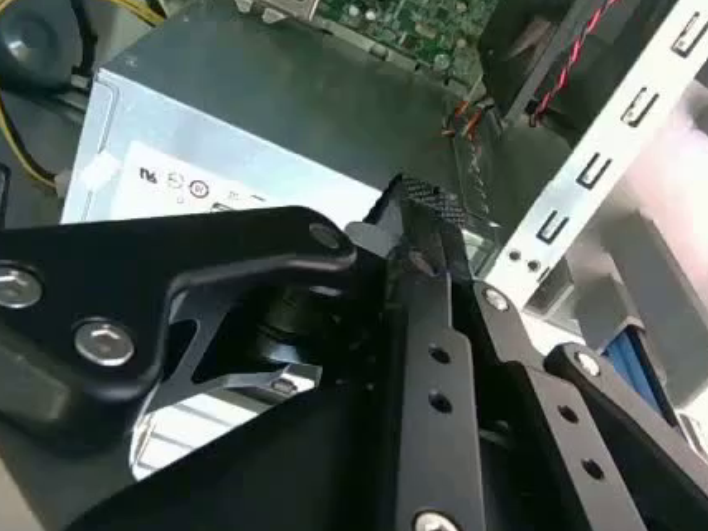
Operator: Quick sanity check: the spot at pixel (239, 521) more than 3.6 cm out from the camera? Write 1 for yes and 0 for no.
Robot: 1
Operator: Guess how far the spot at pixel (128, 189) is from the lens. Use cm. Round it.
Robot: 22 cm.
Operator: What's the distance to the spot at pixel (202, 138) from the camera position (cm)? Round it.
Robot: 21 cm.
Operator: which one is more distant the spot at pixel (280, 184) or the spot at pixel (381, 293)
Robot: The spot at pixel (280, 184).
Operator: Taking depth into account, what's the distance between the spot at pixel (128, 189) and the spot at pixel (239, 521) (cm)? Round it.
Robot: 17 cm.
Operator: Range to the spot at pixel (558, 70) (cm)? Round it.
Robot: 19 cm.
